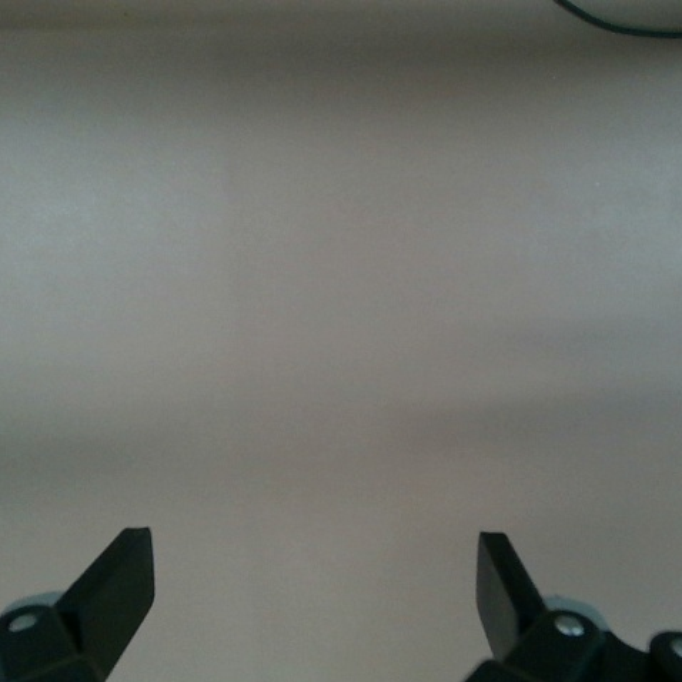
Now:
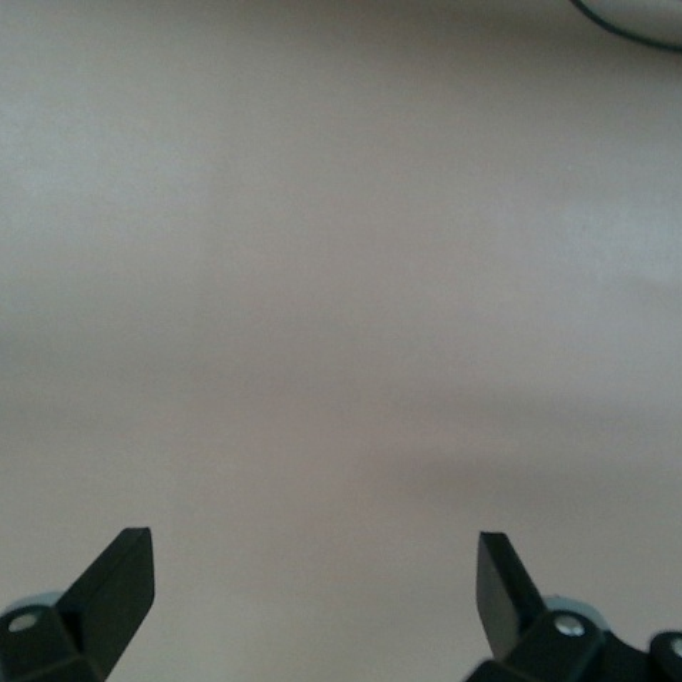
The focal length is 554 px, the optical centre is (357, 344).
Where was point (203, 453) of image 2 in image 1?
[271, 541]
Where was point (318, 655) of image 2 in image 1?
out of view
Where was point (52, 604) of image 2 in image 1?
on the gripper
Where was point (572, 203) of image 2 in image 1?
[607, 219]
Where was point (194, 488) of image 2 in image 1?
[269, 577]
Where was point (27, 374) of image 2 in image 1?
[86, 494]
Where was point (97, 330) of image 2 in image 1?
[145, 439]
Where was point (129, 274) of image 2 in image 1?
[165, 379]
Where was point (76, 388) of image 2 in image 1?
[135, 500]
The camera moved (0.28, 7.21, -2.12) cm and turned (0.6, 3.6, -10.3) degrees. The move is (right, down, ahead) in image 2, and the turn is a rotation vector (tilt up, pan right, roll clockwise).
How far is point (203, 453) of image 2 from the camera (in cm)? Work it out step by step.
Match in image 1: (271, 541)
Lens distortion: small
With the camera's turn undone = (271, 541) rotated by (-0.6, -3.6, 10.3) degrees = (200, 528)
Disparity in y = 528 − 453 = 75 px
Pixels from centre = 528 − 344 = 184 px
Depth = (focal length × move down − pixels from centre × move ahead) ÷ disparity = (554 × 7.21 − 184 × (-2.12)) ÷ 75 = (3994.34 − (-390.08)) ÷ 75 = 4384.42 ÷ 75 = 58.5 cm
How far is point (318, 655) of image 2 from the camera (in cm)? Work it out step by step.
Match in image 1: out of view, so can't triangulate
Depth ≈ 62.4 cm
